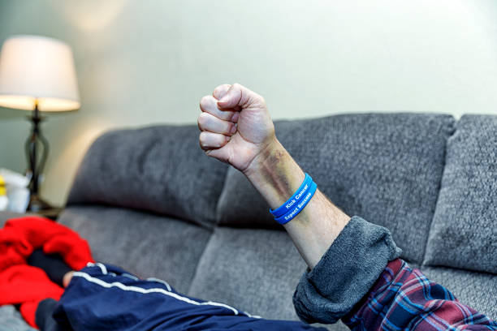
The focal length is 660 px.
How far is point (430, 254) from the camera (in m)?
0.905
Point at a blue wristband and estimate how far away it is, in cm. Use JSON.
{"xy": [293, 198], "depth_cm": 82.4}
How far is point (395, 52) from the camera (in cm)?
119.6
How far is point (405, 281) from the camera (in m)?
0.794
